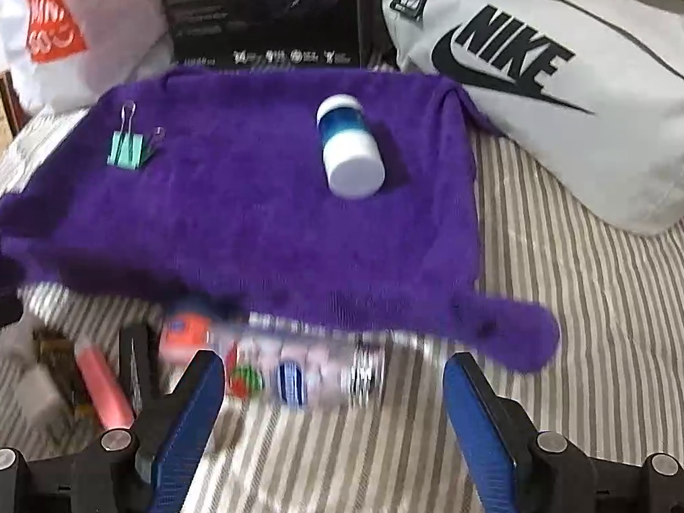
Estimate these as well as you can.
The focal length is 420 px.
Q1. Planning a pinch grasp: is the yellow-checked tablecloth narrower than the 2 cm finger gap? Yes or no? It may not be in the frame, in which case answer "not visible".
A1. not visible

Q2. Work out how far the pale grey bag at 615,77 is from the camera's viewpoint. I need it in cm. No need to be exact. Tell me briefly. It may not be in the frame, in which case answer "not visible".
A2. Estimated at 18 cm.

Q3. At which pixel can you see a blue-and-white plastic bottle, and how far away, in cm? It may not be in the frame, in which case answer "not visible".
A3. 349,145, 25 cm

